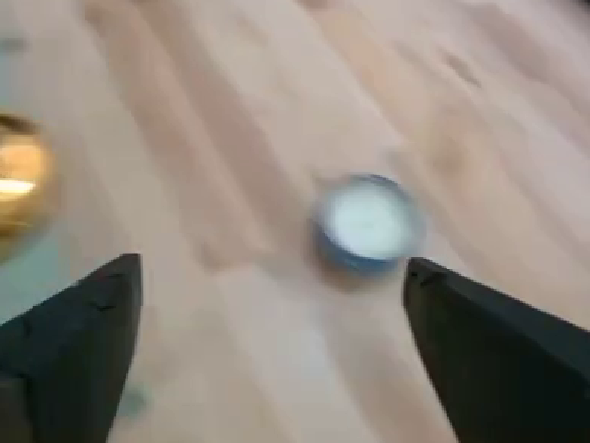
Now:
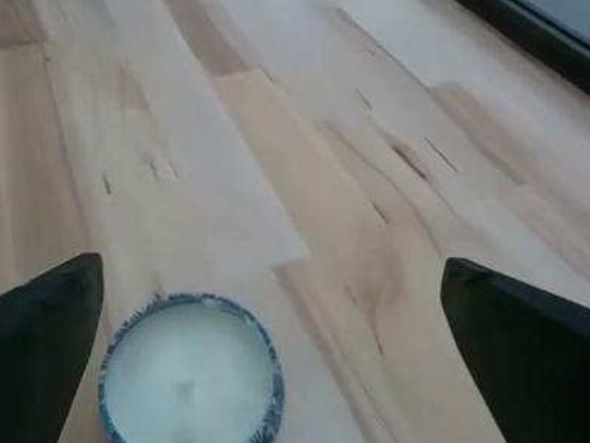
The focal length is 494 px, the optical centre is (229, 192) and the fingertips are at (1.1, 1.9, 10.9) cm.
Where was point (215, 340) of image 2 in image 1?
[380, 198]
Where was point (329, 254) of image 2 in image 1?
[417, 141]
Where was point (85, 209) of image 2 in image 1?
[250, 120]
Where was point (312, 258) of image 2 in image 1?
[407, 143]
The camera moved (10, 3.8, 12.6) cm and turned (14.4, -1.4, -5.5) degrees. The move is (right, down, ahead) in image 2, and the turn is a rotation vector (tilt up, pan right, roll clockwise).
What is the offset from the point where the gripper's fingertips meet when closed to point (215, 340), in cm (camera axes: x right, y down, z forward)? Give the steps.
Match in image 1: (380, 198)
Lens distortion: small
Corrected for the turn = (380, 198) rotated by (-14.4, 1.4, 5.5) degrees = (392, 342)
Disparity in x = 392 - 215 = 177 px
Pixels from centre = 392 - 229 = 163 px
Depth = (focal length * move right - pixels from centre * move ahead) / disparity = (494 * 10 - 163 * 12.6) / 177 = (4940 - 2053.8) / 177 = 2886.2 / 177 = 16.3 cm
Right of the camera = (x - centre x) * depth / focal length = (215 - 229) * 16.3 / 494 = -0.5 cm
Down from the camera = (y - centre y) * depth / focal length = (340 - 192) * 16.3 / 494 = 4.9 cm
From the fingertips = (right, down, depth) - fingertips = (-0.5, 4.9, 16.3) - (1.1, 1.9, 10.9) = (-1.6, 3.0, 5.4) cm
Between the fingers? no
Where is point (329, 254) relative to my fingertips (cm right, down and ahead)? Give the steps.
Match in image 1: (417, 141)
Lens distortion: small
Corrected for the turn = (417, 141) rotated by (-14.4, 1.4, 5.5) degrees = (431, 285)
Disparity in x = 431 - 329 = 102 px
Pixels from centre = 431 - 229 = 202 px
Depth = (focal length * move right - pixels from centre * move ahead) / disparity = (494 * 10 - 202 * 12.6) / 102 = (4940 - 2545.2) / 102 = 2394.8 / 102 = 23.5 cm
Right of the camera = (x - centre x) * depth / focal length = (329 - 229) * 23.5 / 494 = 4.8 cm
Down from the camera = (y - centre y) * depth / focal length = (254 - 192) * 23.5 / 494 = 2.9 cm
From the fingertips = (right, down, depth) - fingertips = (4.8, 2.9, 23.5) - (1.1, 1.9, 10.9) = (3.7, 1.0, 12.6) cm
Between the fingers? no
